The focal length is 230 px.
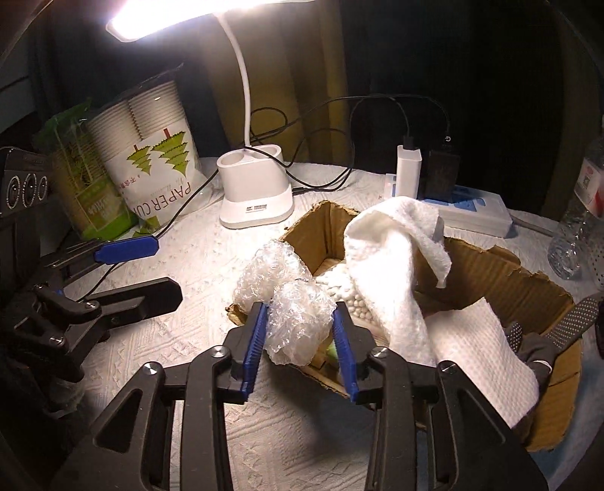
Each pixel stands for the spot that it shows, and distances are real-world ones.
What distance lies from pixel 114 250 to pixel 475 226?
38.8 centimetres

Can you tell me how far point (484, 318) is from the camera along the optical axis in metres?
0.125

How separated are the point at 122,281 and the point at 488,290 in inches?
16.52

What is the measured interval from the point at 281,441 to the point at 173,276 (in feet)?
0.708

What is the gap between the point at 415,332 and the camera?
99 millimetres

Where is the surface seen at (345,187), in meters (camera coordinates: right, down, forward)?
(0.069, -0.089, 0.333)

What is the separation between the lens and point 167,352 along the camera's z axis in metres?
0.185

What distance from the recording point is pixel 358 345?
83 millimetres

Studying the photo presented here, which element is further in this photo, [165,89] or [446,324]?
[165,89]

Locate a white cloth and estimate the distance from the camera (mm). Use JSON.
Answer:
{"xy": [396, 249], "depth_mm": 126}

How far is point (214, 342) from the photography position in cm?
19.1

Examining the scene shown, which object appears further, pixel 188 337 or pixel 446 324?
pixel 188 337

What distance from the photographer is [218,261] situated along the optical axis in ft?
0.855

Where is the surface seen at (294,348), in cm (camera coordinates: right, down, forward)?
(-0.2, 4.8, 10.4)

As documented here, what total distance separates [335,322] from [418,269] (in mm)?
114

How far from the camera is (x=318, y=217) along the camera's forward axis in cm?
20.1

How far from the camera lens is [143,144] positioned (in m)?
0.237

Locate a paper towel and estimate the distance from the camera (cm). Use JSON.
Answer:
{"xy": [479, 351], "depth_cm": 10.1}

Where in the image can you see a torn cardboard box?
[544, 298]

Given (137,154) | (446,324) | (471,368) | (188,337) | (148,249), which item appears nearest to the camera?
(471,368)
